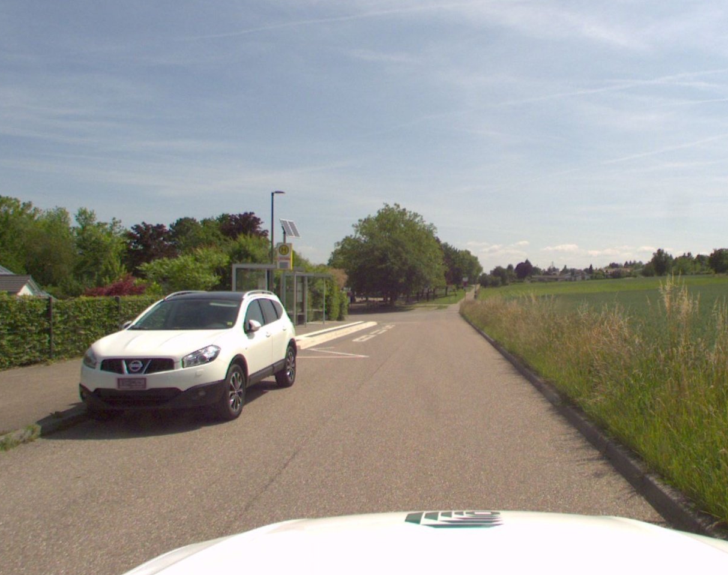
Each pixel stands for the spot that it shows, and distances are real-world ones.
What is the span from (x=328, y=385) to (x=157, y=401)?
13.3 feet

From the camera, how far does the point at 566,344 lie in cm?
828

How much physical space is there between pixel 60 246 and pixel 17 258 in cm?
582

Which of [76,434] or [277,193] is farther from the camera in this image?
[277,193]

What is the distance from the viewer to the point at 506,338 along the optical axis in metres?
14.0

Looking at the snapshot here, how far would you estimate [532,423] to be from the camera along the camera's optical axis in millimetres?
6598

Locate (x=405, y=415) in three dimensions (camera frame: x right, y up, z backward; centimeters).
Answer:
(58, -160, -737)

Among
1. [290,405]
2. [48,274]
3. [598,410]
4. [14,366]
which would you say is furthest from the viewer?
[48,274]

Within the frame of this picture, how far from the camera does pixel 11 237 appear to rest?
73.9m

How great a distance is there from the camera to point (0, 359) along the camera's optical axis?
11881 millimetres

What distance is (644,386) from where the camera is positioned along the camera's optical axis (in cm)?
543

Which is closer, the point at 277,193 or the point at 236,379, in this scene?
the point at 236,379

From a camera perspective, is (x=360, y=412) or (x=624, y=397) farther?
(x=360, y=412)

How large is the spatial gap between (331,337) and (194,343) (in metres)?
16.0

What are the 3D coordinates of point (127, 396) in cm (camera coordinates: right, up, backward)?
(-261, -123, -709)

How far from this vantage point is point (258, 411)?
798 cm

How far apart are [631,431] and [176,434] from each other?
486 cm

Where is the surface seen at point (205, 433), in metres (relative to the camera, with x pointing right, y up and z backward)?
(-1.71, -1.62, -6.87)

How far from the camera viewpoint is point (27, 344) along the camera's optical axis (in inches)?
495

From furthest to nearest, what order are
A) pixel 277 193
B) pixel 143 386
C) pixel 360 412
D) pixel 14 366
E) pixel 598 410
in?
pixel 277 193, pixel 14 366, pixel 360 412, pixel 143 386, pixel 598 410

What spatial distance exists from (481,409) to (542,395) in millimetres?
1530

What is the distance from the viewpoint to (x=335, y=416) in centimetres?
747

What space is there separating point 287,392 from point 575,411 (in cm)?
478
